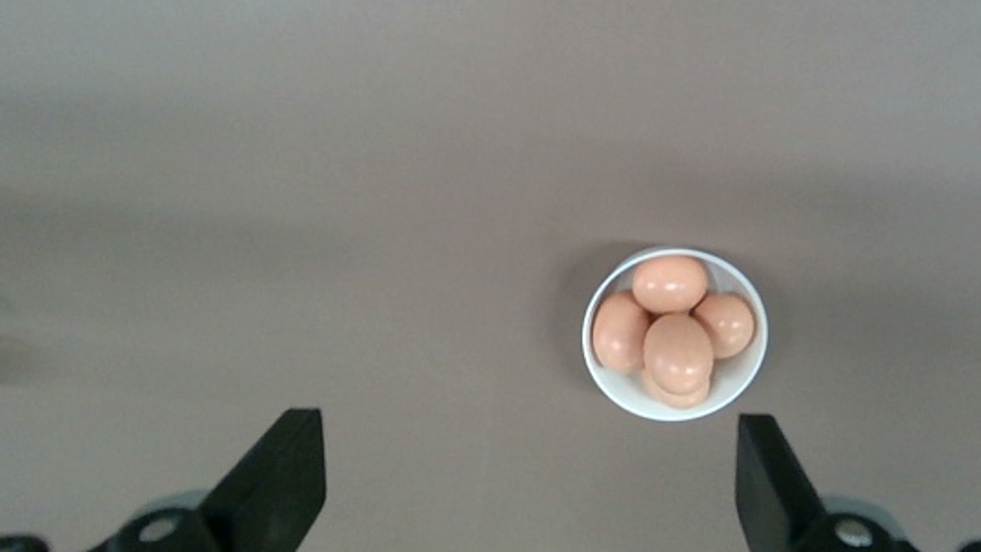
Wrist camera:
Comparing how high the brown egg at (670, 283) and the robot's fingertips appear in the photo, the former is higher.
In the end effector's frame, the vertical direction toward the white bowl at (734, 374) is down.
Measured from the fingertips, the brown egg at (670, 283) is 0.290 m away.
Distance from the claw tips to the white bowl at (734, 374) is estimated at 0.337 m.
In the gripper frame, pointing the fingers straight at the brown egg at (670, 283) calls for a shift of 0.069 m right and 0.043 m down.
